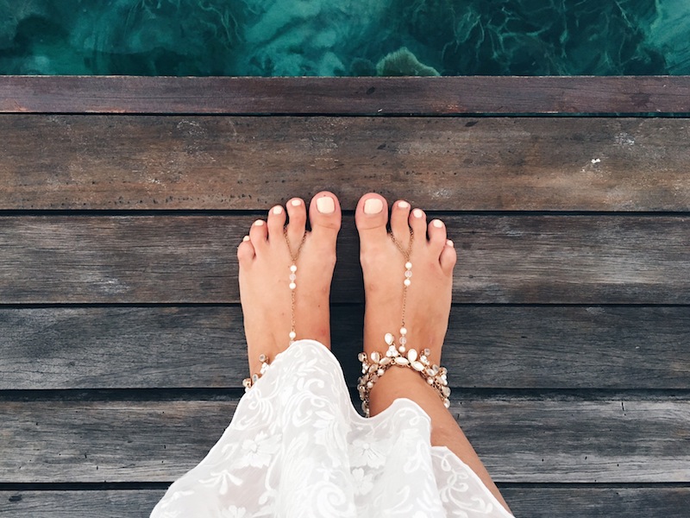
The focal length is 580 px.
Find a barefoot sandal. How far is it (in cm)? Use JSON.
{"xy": [400, 351], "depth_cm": 54.2}
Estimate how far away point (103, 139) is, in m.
0.531
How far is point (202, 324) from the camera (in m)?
0.547
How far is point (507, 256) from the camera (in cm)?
54.6
